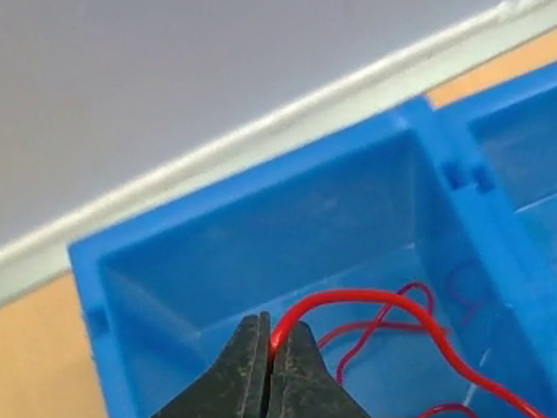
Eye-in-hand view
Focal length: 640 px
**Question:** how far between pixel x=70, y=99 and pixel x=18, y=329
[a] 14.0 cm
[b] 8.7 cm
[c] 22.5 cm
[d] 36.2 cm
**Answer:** a

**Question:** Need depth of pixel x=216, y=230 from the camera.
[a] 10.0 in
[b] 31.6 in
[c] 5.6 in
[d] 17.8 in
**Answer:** a

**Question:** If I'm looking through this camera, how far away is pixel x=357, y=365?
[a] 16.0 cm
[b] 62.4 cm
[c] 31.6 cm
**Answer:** c

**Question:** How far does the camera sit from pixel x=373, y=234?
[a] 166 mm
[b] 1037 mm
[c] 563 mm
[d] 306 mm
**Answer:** d

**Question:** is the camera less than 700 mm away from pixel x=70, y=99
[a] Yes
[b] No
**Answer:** a

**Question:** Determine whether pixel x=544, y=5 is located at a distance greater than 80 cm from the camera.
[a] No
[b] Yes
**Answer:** a

